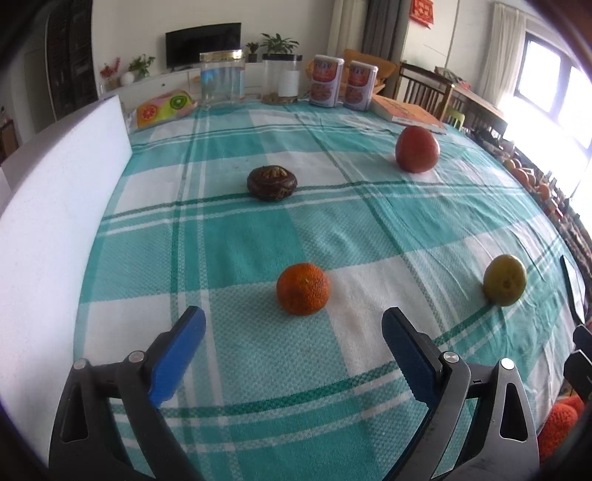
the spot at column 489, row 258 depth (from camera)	7 inches
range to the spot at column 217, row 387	4 inches
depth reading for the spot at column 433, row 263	7 inches
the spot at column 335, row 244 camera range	7 inches
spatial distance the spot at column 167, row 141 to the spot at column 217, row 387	13 inches
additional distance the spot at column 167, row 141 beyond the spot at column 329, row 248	4 inches
